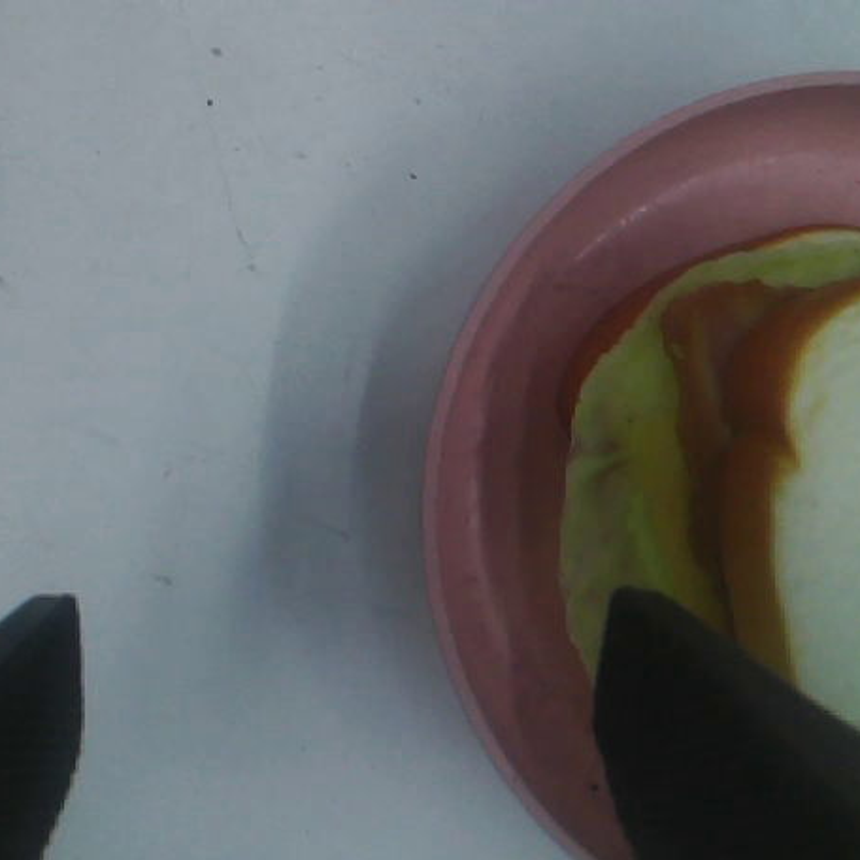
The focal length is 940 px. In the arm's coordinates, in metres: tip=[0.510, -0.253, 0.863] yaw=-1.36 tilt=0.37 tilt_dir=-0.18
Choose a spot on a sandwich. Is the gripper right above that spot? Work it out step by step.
Sandwich: at (794, 510)
Spot straight below the gripper: (264, 530)
Offset right in the picture: about 0.104 m
Offset up in the picture: about 0.011 m
Picture right, in the arm's axes = (cos(yaw), sin(yaw)) = (cos(-1.36), sin(-1.36)) = (0.209, -0.978)
Picture up, in the arm's axes = (-sin(yaw), cos(yaw)) = (0.978, 0.209)
Move = offset right * picture right + offset up * picture up = 0.104 * (0.209, -0.978) + 0.011 * (0.978, 0.209) = (0.032, -0.099) m
Target = tip + move = (0.510, -0.253) + (0.032, -0.099) = (0.542, -0.352) m
Distance to move = sqrt(0.032^2 + (-0.099)^2) = 0.104 m
Lined up (within 0.02 m)? 0.104 >= 0.02, so no
